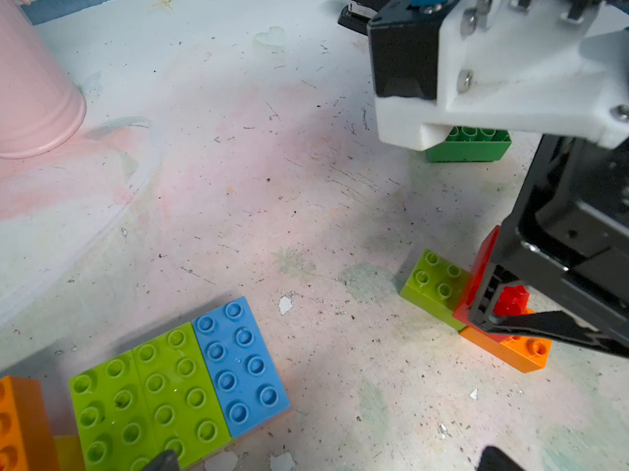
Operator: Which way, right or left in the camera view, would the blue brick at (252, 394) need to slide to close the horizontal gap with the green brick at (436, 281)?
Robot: right
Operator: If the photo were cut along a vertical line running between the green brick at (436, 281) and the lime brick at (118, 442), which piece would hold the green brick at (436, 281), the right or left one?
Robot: right
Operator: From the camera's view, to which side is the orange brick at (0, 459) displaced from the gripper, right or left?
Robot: left
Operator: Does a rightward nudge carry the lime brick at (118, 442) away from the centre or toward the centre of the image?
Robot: toward the centre
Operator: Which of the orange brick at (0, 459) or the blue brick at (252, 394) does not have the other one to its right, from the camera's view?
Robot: the blue brick
